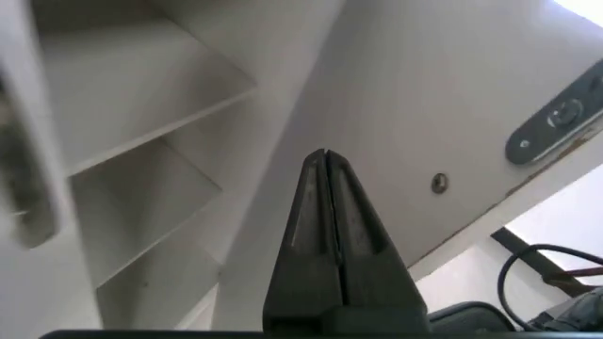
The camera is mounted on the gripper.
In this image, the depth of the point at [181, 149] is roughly 36.2 centimeters.
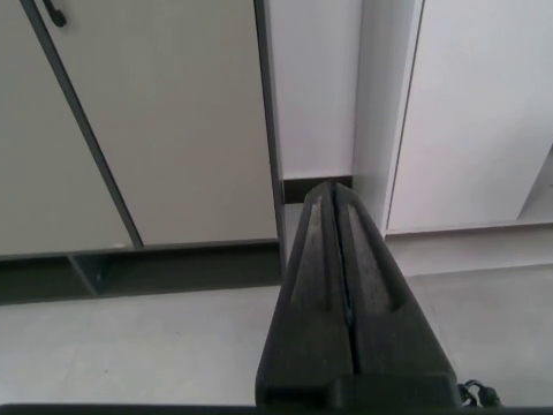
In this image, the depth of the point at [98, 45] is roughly 45.1 centimeters.
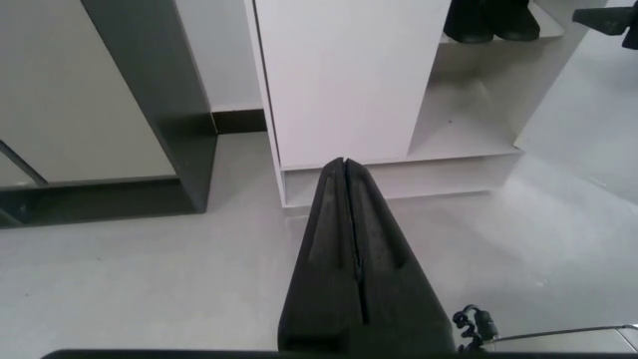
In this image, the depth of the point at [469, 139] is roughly 65.0 centimeters.
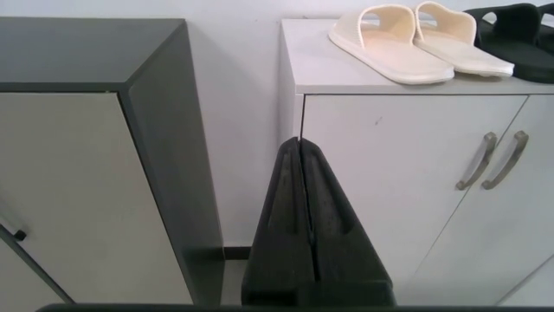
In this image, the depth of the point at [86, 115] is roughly 29.3 centimeters.
